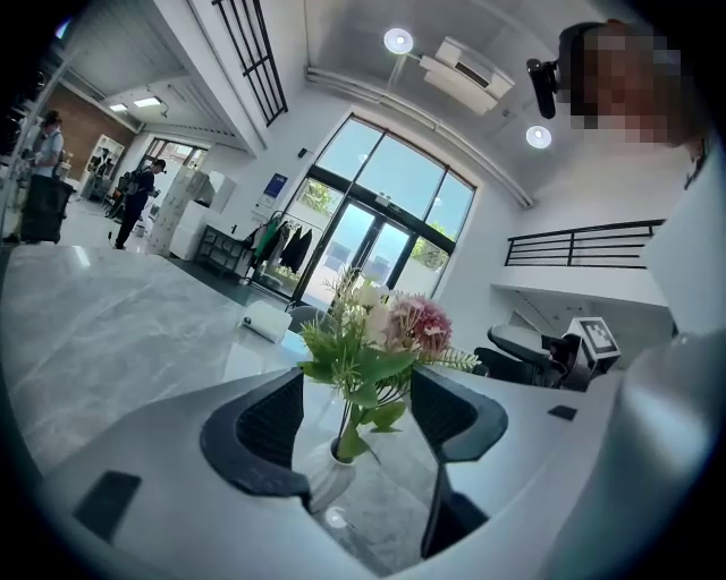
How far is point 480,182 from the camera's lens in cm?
357.8

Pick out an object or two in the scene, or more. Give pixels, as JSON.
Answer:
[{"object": "small white ribbed vase", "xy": [328, 479]}, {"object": "stems", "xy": [347, 426]}]

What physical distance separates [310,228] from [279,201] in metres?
0.845

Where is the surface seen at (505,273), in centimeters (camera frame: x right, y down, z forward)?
(362.5, -33.2, 360.3)

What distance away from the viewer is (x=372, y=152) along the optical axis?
3.430m

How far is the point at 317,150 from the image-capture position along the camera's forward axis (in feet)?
9.789

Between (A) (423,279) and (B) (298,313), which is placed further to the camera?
(A) (423,279)

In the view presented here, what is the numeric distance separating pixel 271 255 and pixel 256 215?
3.182ft

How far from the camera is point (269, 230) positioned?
105.62 inches

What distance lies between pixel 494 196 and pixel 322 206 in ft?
14.567

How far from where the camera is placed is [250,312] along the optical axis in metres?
0.492

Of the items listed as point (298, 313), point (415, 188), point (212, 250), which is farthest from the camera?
point (415, 188)

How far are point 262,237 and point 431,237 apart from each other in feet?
11.450

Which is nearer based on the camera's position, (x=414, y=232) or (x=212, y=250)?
(x=212, y=250)

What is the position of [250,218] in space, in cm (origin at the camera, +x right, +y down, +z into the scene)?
(-216.6, -133.4, 286.2)

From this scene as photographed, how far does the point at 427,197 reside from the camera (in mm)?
3704

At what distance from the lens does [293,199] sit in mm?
3272

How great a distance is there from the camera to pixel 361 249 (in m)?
3.585
